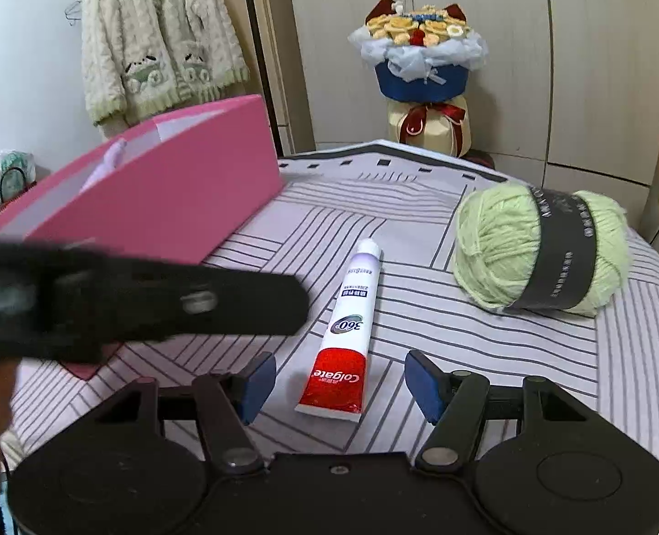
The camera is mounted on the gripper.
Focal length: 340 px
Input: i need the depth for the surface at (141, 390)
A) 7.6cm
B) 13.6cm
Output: A) 7.6cm
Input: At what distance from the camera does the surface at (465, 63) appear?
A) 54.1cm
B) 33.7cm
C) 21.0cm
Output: A) 54.1cm
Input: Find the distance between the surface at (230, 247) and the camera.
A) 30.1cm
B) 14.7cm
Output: A) 30.1cm
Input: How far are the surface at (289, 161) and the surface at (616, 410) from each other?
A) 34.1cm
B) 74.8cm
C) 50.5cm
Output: C) 50.5cm
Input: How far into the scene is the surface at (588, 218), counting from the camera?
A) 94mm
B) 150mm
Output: B) 150mm
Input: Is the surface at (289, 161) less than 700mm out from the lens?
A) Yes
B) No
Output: A) Yes
